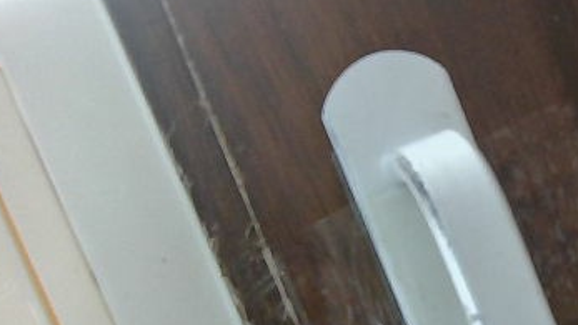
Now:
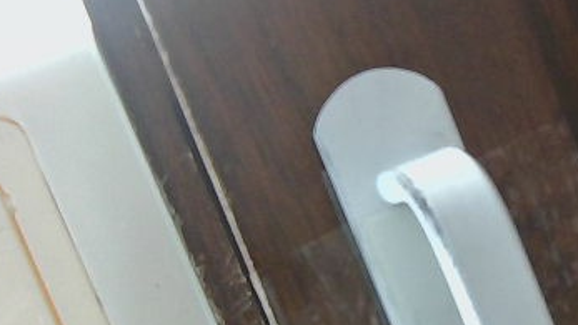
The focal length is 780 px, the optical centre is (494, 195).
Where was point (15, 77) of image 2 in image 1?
out of view
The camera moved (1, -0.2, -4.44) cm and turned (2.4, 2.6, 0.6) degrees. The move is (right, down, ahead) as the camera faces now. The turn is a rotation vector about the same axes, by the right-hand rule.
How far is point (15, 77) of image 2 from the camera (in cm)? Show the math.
In image 1: out of view, so can't triangulate
Depth ≈ 22.8 cm
